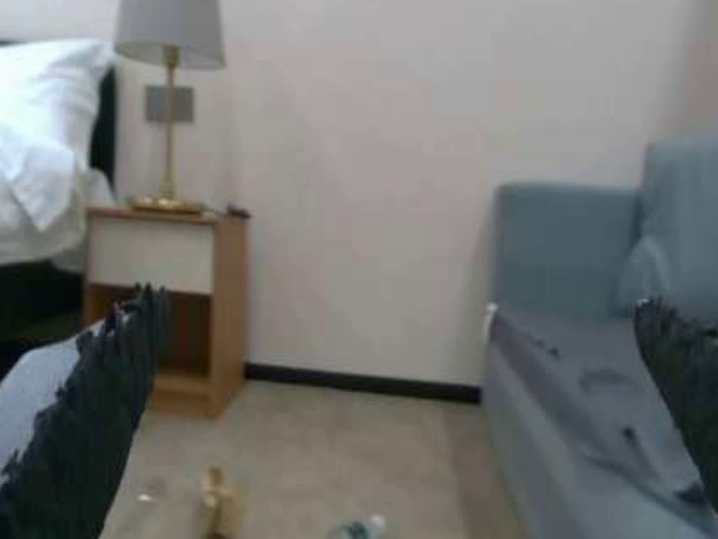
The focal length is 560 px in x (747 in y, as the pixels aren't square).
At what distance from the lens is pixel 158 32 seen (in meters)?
1.579

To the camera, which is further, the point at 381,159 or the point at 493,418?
the point at 381,159

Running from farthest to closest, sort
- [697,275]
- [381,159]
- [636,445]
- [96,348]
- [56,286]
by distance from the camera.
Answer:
[381,159], [56,286], [697,275], [636,445], [96,348]

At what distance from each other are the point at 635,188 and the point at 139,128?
165.8cm

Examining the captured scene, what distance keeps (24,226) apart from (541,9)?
5.308 feet

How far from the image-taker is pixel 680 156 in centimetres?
155.8

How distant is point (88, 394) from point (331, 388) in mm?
1945

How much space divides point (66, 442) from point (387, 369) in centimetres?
192.0

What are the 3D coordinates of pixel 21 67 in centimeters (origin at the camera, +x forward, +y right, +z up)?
(177.8, -106.9, 47.8)

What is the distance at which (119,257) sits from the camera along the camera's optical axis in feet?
5.286

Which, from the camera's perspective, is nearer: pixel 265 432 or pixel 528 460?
pixel 528 460

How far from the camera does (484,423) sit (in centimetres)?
179.3

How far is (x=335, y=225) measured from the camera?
1.971 m

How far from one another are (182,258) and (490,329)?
0.884 metres

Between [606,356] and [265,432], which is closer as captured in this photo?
[606,356]

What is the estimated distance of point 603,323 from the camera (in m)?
1.398

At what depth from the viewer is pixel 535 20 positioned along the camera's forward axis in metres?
1.890

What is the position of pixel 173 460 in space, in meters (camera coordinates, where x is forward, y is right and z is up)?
(1.361, -0.461, -0.355)

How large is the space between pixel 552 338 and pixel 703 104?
1116 mm

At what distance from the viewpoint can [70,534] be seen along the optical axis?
0.253ft

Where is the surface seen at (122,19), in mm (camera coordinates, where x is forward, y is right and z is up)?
(1611, -674, 532)

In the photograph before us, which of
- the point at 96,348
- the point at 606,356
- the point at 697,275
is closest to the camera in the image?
the point at 96,348

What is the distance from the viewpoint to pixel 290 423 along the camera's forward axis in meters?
1.652
